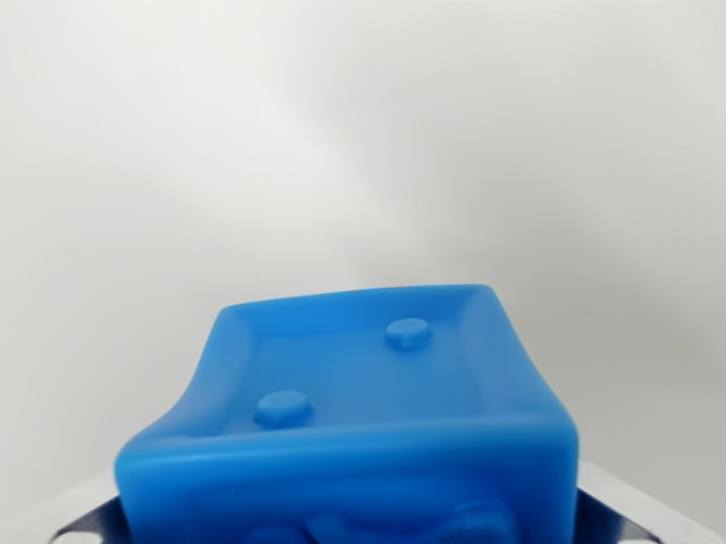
**Taking depth into account, what's the distance between the spot at pixel (106, 126) and the spot at pixel (309, 232)?
[A] 7.4 centimeters
[B] 12.9 centimeters
[C] 22.5 centimeters**
[A]

**What is the depth value of the spot at pixel (374, 153)?
[A] 19.3 centimeters
[B] 13.3 centimeters
[C] 40.7 centimeters
[D] 28.0 centimeters**
[A]

**Does the spot at pixel (290, 501) or the spot at pixel (309, 232) sit farther from the camera?
[A] the spot at pixel (290, 501)
[B] the spot at pixel (309, 232)**
[B]

**How distant is the spot at pixel (626, 474) from the spot at pixel (140, 149)?
[A] 41.4 centimeters
[B] 21.7 centimeters**
[B]

